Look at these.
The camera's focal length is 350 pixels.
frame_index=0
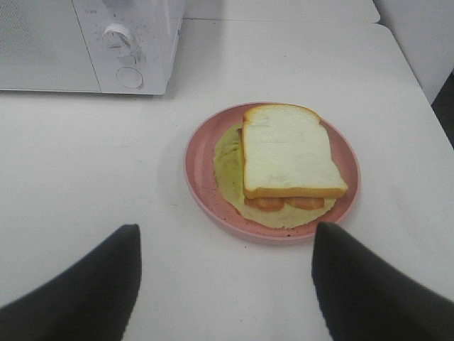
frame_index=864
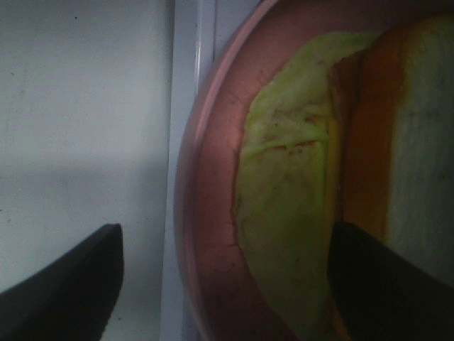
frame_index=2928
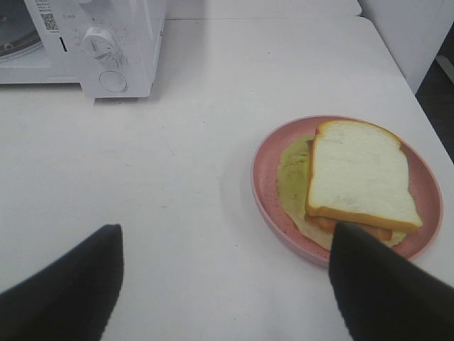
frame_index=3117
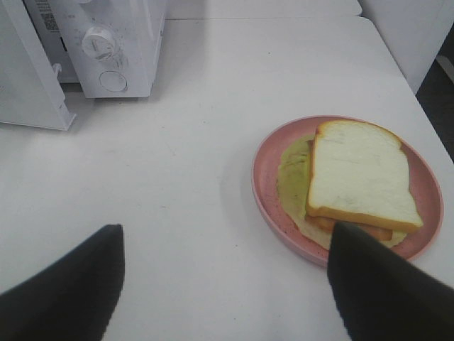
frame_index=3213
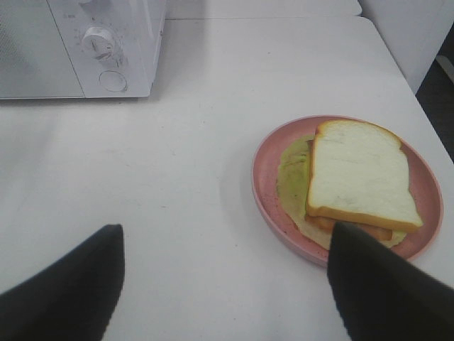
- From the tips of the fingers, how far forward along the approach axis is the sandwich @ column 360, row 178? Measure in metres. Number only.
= 0.243
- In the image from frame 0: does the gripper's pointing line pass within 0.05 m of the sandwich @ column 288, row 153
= no
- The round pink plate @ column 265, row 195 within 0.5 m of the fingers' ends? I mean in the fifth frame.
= yes
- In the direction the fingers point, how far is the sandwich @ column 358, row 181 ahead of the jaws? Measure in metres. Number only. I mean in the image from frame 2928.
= 0.239
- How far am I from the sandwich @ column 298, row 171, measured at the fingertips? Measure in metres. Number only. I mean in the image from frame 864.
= 0.059
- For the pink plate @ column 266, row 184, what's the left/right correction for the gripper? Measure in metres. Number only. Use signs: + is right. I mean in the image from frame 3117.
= 0.054
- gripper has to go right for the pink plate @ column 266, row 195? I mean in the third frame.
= yes
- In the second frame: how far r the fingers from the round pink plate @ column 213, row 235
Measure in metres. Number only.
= 0.033
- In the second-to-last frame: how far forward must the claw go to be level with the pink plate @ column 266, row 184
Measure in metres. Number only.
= 0.286
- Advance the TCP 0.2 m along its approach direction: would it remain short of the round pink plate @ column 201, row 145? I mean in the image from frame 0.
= yes
